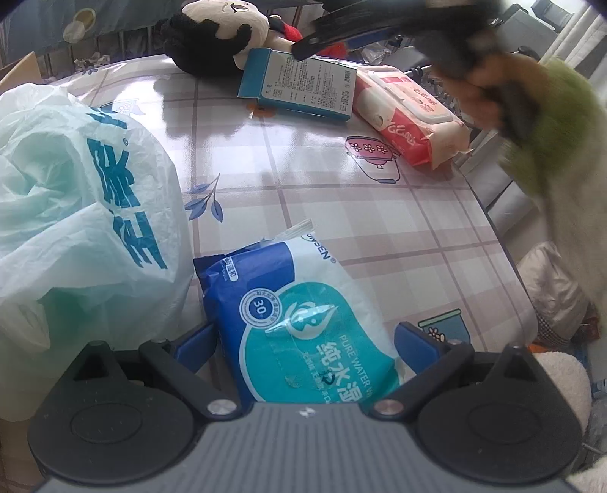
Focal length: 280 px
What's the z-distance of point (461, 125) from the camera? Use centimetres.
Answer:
That's 29.7 centimetres.
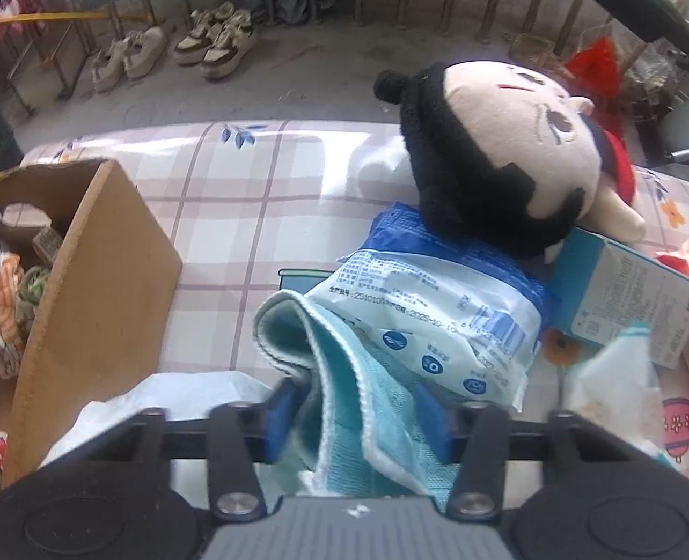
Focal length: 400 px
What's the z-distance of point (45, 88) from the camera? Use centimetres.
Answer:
That's 106.4 centimetres.
